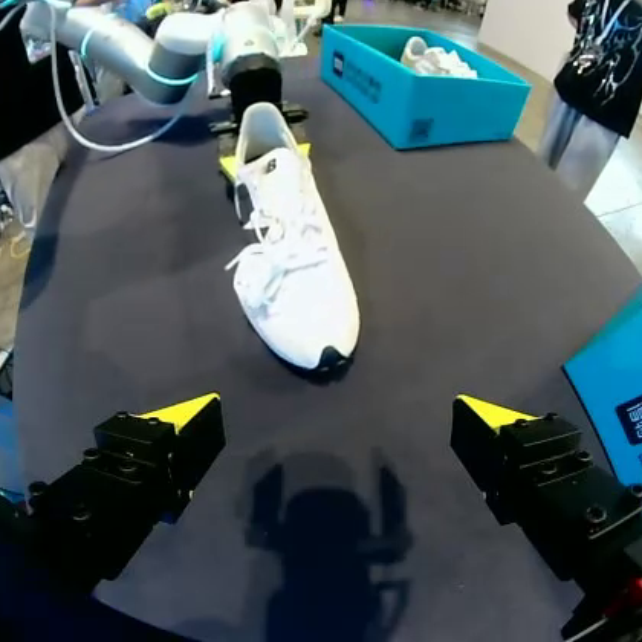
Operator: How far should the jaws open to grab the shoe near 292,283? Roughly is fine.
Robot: Around 8 centimeters
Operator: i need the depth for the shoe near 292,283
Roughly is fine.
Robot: Around 26 centimeters
